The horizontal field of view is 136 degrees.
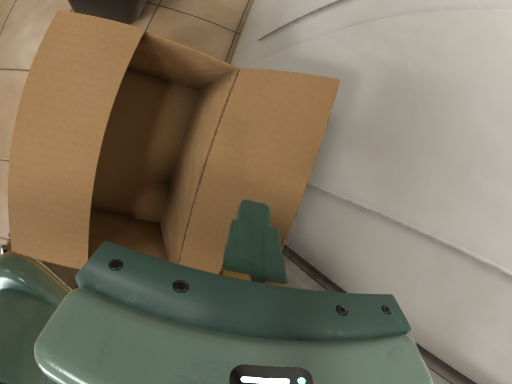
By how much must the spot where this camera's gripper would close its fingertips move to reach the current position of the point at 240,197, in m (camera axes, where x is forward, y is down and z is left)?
(0.077, -0.009, 0.014)

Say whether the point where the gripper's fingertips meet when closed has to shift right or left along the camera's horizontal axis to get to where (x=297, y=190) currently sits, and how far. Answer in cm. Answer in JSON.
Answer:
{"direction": "right", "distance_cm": 4.2}

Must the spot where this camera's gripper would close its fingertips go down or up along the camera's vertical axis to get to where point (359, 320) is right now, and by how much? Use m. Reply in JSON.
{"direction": "down", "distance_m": 0.026}

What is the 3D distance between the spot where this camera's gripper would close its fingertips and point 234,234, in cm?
4.7

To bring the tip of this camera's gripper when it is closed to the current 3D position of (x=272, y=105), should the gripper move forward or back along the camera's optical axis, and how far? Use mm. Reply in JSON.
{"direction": "forward", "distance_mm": 63}

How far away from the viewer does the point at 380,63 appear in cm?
19.3

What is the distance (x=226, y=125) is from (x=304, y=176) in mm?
111

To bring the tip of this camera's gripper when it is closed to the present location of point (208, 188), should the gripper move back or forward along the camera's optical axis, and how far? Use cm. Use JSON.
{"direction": "forward", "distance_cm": 9.9}

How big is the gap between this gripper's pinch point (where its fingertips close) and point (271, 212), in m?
0.063

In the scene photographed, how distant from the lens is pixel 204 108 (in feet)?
1.049

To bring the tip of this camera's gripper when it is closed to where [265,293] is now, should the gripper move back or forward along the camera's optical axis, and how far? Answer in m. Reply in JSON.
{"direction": "back", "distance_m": 0.092}

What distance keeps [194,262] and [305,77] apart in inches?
9.96

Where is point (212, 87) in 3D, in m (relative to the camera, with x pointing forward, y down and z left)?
(0.315, -0.167, 0.070)

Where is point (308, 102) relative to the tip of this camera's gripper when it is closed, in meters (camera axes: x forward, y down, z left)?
(0.045, -0.103, -0.054)

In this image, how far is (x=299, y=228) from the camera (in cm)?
29.2

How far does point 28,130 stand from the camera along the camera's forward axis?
134 mm

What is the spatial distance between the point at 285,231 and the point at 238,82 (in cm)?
18.0

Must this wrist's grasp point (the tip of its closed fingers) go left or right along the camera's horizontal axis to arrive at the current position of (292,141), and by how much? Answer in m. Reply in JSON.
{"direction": "right", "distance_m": 0.038}

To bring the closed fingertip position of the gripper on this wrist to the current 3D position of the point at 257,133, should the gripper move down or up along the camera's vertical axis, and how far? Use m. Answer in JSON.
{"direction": "up", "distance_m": 0.077}

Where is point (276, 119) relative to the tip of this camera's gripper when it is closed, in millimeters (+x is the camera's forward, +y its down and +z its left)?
(61, -89, -24)
